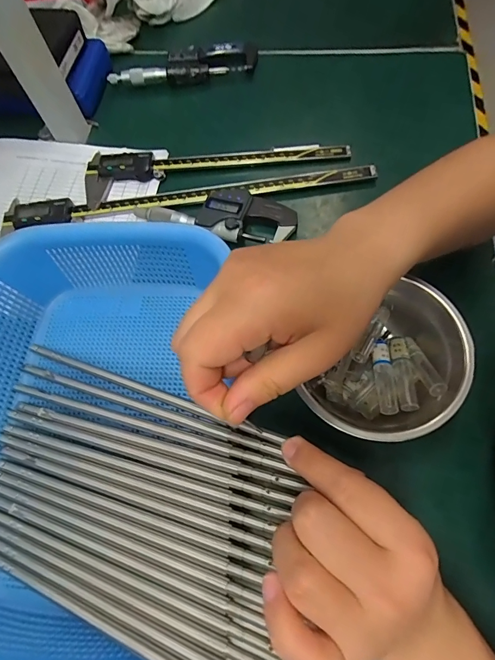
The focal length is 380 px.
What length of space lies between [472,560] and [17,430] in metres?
0.35

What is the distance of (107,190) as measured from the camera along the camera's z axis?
40.0 centimetres

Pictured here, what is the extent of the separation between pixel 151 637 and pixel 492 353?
316 millimetres

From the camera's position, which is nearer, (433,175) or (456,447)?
(433,175)

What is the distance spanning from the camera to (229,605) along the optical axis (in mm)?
192

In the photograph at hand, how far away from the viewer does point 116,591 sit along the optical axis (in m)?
0.22

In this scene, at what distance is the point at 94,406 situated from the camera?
0.28m

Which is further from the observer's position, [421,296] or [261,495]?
[421,296]

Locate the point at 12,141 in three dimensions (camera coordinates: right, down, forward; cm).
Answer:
(-26.6, -21.4, 43.2)

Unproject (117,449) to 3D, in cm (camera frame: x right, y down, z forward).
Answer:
(-8.8, 8.1, 25.8)

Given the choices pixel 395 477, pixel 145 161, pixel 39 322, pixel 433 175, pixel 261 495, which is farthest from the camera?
pixel 145 161

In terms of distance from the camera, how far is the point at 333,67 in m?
0.49

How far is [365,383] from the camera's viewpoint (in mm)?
303

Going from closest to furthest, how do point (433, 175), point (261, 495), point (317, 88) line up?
point (261, 495)
point (433, 175)
point (317, 88)

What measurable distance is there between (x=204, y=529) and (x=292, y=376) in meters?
0.11

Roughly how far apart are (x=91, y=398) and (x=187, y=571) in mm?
140

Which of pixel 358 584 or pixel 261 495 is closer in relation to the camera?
pixel 358 584

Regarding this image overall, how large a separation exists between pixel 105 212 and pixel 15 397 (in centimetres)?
19.6

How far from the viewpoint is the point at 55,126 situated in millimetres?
410

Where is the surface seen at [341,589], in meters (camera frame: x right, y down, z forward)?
(0.037, 0.103, 0.151)

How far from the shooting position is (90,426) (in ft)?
0.90

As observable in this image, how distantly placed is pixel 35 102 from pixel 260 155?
0.770ft

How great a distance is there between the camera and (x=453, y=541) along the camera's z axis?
0.874 ft
